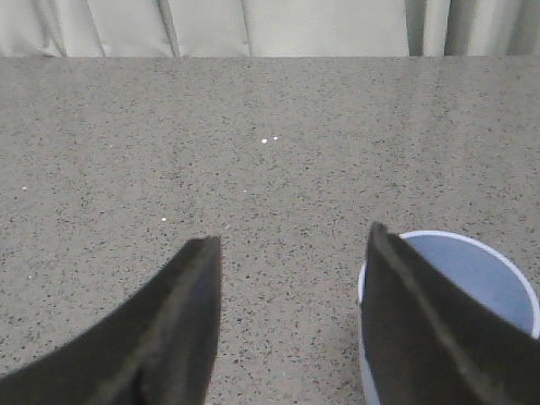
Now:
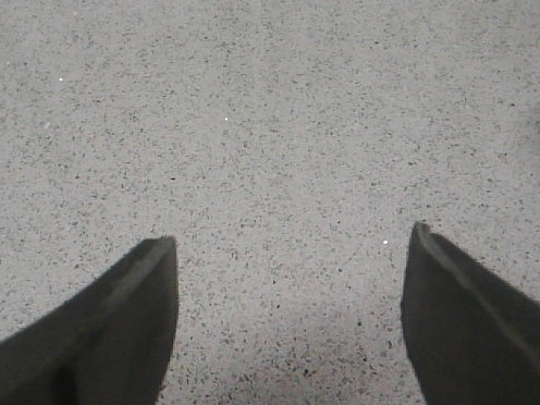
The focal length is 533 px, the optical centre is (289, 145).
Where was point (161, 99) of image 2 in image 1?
[332, 222]
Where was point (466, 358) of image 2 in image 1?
on the gripper
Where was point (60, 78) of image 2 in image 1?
[244, 190]
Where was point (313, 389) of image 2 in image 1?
out of view
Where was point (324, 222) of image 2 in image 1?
hidden
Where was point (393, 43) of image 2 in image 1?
out of view
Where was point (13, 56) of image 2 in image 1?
[208, 166]
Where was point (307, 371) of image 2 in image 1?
out of view
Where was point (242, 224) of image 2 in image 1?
hidden
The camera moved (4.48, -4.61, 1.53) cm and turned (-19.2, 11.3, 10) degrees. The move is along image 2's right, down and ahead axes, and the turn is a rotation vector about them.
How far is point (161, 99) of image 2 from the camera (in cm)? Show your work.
In image 1: (332, 222)
Lens distortion: small
Without the rotation = (332, 222) rotated by (19.2, -11.3, -10) degrees = (223, 42)
Parallax in x = 223 - 161 = 62 px
Pixels from centre = 223 - 289 = -66 px
Depth = (focal length · move right - pixels from centre · move ahead) / parallax = (533 · 4.48 - (-66) · 1.53) / 62 = (2387.84 - (-100.98)) / 62 = 2488.82 / 62 = 40.1 cm
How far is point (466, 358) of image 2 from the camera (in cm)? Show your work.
In image 1: it moves with the camera, so can't triangulate
Estimated depth ≈ 8.8 cm
